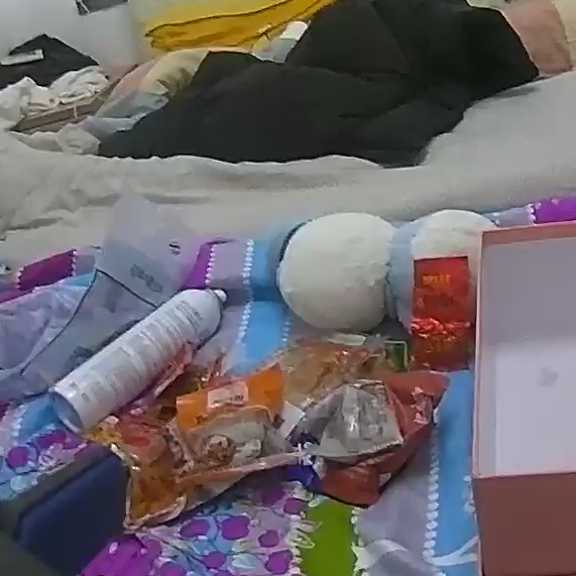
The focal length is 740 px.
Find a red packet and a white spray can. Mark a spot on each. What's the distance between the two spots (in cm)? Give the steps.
Red packet: pixel (438, 307), depth ≈ 66.4 cm
White spray can: pixel (144, 357), depth ≈ 70.6 cm
Difference across the image ≈ 28.9 cm
Depth difference = 70.6 − 66.4 = 4.2 cm
Total distance = √(difference across the image² + depth difference²) = √(28.9² + 4.2²) = 29.2 cm
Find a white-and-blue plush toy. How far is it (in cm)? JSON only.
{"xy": [352, 268], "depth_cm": 69.9}
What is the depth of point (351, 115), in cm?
103.9
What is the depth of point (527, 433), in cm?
57.0
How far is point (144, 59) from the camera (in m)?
2.194
